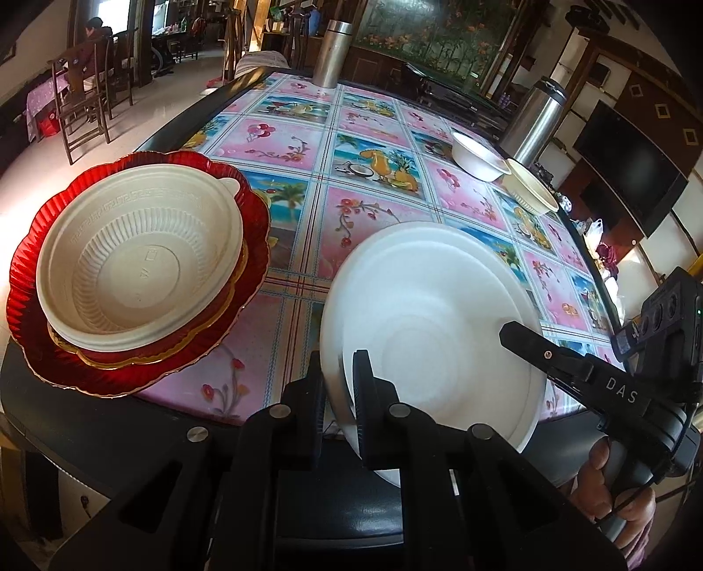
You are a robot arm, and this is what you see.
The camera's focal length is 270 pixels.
### Check if the cream bowl @ <139, 258> is closer to camera than the table @ <302, 145>. True or false?
True

### please estimate depth for the point at <385, 434>
Tell me briefly.
Depth: 7.1 cm.

### What is the true 3D distance from the table @ <302, 145> to the cream bowl @ <139, 258>? Tell me briefly.
Somewhere around 25.0 cm.

